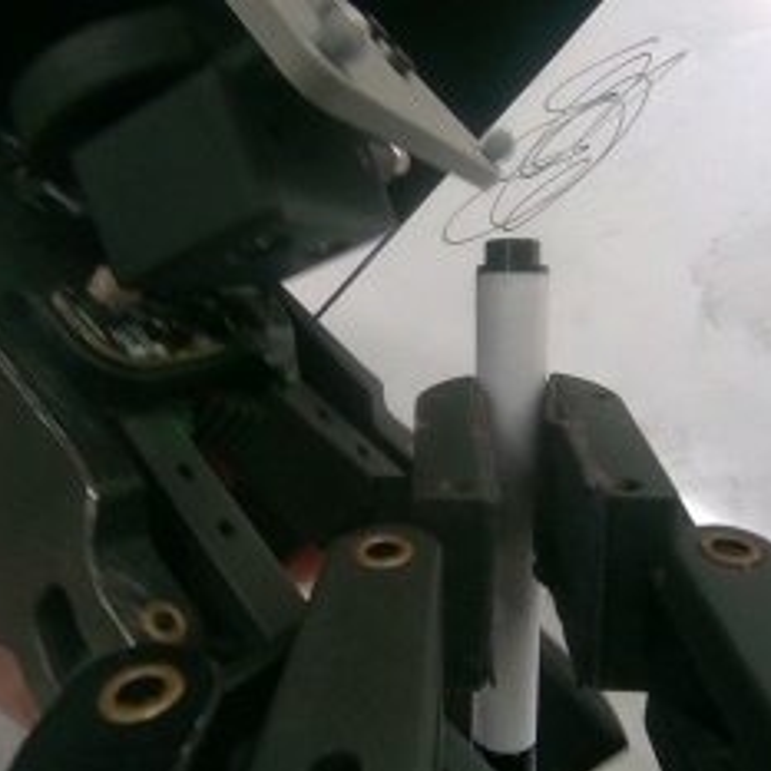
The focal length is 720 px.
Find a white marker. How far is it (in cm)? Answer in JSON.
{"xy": [507, 332], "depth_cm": 10.4}
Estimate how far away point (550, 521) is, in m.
0.095
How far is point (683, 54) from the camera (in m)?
0.297
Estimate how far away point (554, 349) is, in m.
0.262
